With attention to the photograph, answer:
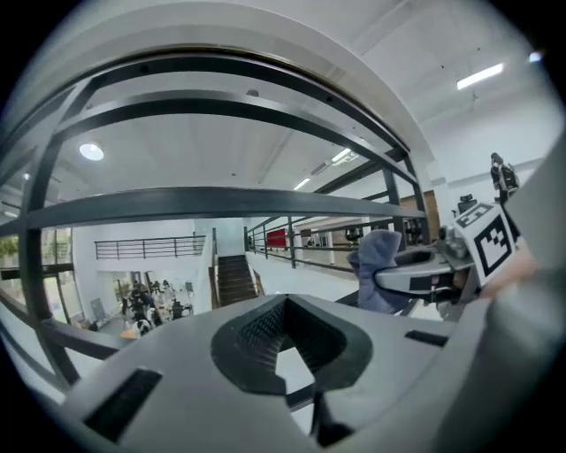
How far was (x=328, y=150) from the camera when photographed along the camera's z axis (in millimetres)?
4212

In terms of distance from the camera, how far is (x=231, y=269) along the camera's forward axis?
197.23 inches

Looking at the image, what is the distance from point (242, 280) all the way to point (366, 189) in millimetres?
5765

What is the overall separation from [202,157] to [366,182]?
6.08 meters

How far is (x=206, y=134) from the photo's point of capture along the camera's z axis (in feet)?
10.05

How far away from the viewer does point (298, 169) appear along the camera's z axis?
5483 millimetres

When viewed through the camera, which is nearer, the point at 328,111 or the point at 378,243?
the point at 378,243

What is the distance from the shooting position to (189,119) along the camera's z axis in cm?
241.3

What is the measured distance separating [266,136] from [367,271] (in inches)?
177.98

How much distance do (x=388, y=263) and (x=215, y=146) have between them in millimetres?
5046

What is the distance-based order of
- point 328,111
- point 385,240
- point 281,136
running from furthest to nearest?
point 281,136 > point 328,111 > point 385,240

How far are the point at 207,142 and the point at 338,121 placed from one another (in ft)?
12.76

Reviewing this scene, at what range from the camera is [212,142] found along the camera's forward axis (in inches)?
135.16

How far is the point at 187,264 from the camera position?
4934mm

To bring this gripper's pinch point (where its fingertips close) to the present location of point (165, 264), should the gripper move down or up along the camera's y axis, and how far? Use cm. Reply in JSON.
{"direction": "down", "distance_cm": 154.9}

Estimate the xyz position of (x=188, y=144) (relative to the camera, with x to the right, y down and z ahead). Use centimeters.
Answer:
(-303.9, -260.9, 323.9)

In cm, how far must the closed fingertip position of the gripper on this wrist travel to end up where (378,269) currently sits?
14.4

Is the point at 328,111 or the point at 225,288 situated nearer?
the point at 328,111

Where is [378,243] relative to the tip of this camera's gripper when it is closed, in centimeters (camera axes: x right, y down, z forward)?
(12.8, -3.0, 6.4)

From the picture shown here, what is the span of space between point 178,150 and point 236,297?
5.25m

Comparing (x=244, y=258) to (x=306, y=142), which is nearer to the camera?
(x=306, y=142)

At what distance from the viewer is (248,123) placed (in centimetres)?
301.5

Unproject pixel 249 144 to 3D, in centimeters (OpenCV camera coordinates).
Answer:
(-118.0, -272.2, 387.7)

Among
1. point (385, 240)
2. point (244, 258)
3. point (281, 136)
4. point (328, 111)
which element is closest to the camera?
point (385, 240)

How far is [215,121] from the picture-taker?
8.933 ft

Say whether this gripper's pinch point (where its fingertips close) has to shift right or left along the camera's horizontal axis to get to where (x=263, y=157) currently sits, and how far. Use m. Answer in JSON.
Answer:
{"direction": "left", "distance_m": 0.871}

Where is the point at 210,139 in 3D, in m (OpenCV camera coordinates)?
(-2.305, -2.694, 3.304)
